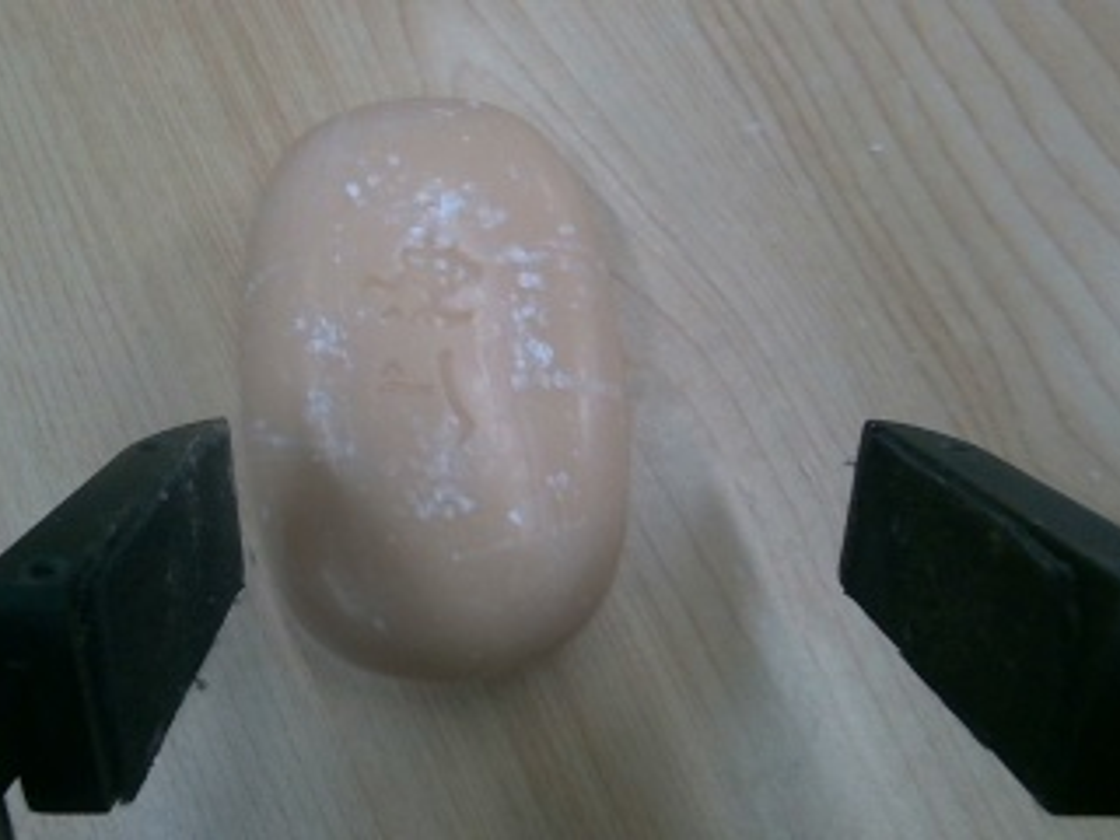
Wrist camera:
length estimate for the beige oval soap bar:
0.09 m
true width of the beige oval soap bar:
0.05 m
